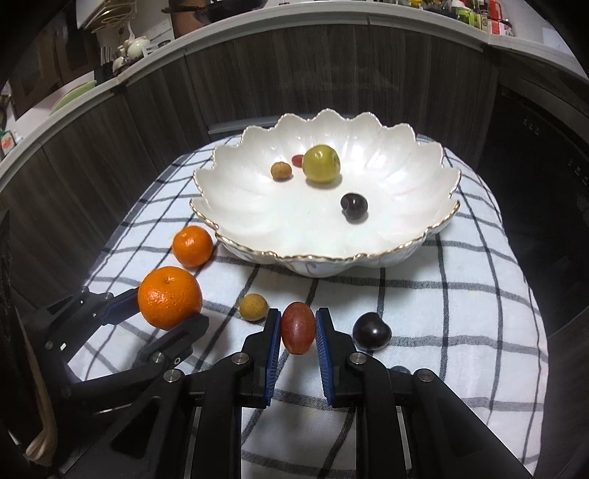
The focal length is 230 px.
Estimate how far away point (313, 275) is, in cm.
16.2
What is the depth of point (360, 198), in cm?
21.8
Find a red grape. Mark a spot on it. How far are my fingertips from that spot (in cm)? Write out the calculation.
Where the fingertips would meet: at (299, 316), depth: about 12.9 cm
Red grape: at (298, 327), depth: about 10.9 cm
Ahead = object depth - fingertip depth = 10.9 - 12.9 = -2.0 cm
Right of the fingertips: about -0.1 cm
Down from the fingertips: about 0.0 cm
Distance = sqrt(ahead^2 + right^2 + down^2) = sqrt((-2.0)^2 + (-0.1)^2 + 0.0^2) = 2.0 cm
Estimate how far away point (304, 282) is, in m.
0.20
